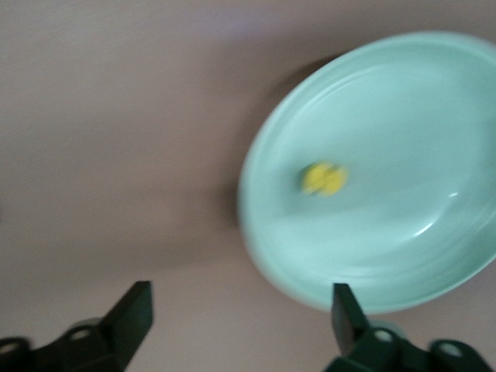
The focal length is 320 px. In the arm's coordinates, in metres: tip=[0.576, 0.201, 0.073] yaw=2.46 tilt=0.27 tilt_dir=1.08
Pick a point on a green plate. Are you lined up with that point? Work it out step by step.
Green plate: pixel (431, 248)
Spot straight below the gripper: (245, 230)
Gap right in the image: about 0.147 m
Gap up in the image: about -0.033 m
Image right, in the arm's axes = (cos(yaw), sin(yaw)) = (cos(2.46), sin(2.46)) = (-0.777, 0.630)
Image up, in the arm's axes = (-sin(yaw), cos(yaw)) = (-0.630, -0.777)
Move = gap right * image right + gap up * image up = 0.147 * (-0.777, 0.630) + (-0.033) * (-0.630, -0.777) = (-0.093, 0.118) m
Target = tip + move = (0.576, 0.201) + (-0.093, 0.118) = (0.483, 0.319) m
Distance to move = sqrt((-0.093)^2 + 0.118^2) = 0.150 m
Lined up (within 0.02 m)? 0.150 >= 0.02, so no
